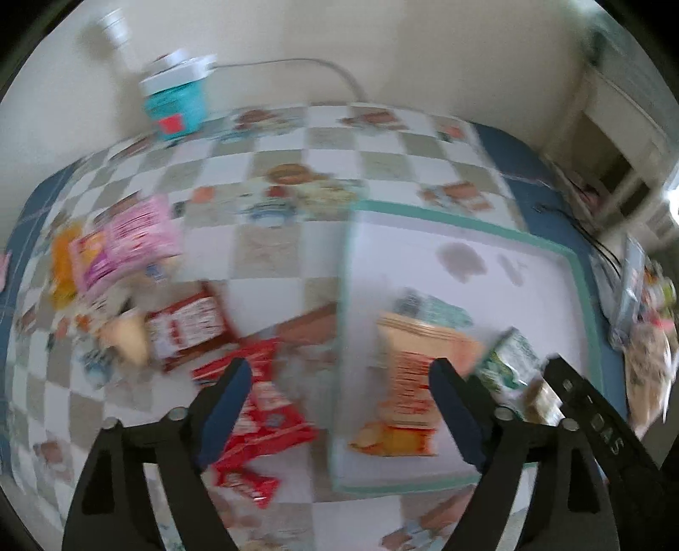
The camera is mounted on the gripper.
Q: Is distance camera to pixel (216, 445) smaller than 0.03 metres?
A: no
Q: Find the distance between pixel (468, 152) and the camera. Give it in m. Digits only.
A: 0.328
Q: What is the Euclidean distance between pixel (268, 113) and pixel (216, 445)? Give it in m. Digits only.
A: 0.438
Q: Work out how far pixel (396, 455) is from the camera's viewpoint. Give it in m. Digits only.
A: 0.138
